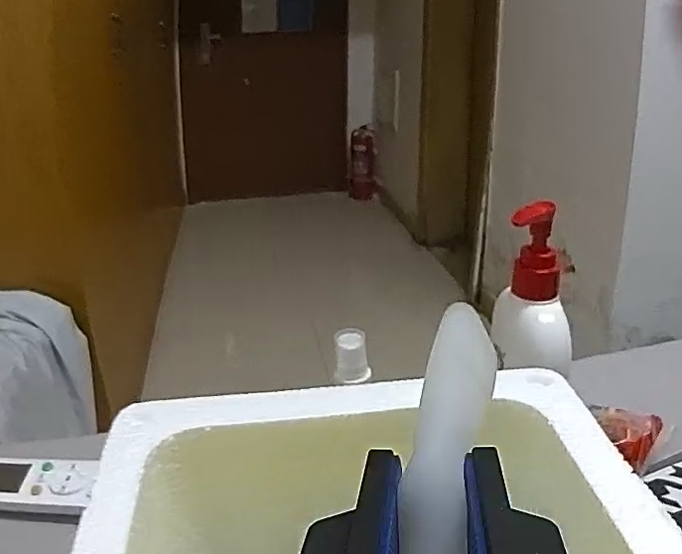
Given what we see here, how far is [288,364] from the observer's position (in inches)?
80.33

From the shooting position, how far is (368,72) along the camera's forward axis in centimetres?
372.3

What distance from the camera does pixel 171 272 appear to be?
282.6cm

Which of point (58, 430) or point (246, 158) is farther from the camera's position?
point (246, 158)

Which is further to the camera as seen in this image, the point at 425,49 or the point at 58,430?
the point at 425,49

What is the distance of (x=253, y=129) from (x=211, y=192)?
47.6 cm

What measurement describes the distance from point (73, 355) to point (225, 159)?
269.2 centimetres

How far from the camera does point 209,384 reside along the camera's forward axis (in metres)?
1.93

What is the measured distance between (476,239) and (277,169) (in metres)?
1.90

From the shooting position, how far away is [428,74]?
2.70 m

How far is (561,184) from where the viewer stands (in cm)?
164.4

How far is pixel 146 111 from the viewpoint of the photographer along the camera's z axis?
2.38 m

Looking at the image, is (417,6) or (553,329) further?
(417,6)

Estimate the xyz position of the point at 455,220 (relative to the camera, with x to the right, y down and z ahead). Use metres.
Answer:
(0.553, -0.276, 2.944)

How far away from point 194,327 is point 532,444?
218.7 centimetres

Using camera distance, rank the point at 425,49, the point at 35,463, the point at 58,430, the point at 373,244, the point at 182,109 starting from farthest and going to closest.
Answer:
the point at 182,109 → the point at 373,244 → the point at 425,49 → the point at 58,430 → the point at 35,463

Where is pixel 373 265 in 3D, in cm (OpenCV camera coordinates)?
(15.0, -5.2, 280.3)

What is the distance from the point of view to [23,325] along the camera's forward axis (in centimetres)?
115.3

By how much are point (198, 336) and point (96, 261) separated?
79.8cm

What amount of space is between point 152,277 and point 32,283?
1057mm

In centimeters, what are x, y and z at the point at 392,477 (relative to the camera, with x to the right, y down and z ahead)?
(0.9, 3.7, 10.8)

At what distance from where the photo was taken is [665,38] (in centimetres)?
118.9

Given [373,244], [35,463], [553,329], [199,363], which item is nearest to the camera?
[553,329]
